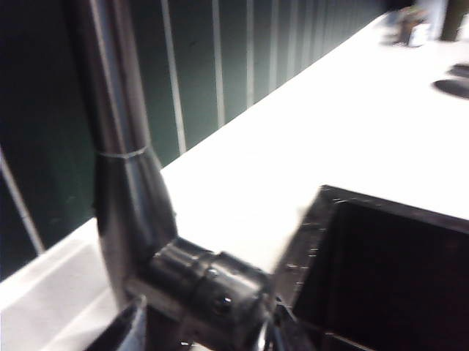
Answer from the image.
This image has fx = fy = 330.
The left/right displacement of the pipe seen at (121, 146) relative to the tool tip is 4cm to the left.
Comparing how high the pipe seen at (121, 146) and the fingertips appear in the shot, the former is higher.
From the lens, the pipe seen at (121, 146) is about 14cm away.
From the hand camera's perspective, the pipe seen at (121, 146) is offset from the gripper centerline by 2cm up.
